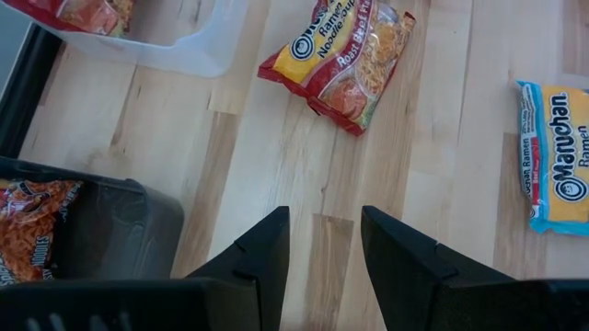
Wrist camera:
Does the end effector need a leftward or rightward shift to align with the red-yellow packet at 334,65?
Right.

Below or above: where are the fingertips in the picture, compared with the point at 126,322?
Above.

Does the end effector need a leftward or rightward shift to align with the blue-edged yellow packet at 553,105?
Right.

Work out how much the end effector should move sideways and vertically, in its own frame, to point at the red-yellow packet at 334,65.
Right 2.4 centimetres; up 5.1 centimetres.

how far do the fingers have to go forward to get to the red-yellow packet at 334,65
19.1 centimetres.

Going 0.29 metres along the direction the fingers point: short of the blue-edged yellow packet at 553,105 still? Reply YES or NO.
NO.

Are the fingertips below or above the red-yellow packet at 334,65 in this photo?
Below.

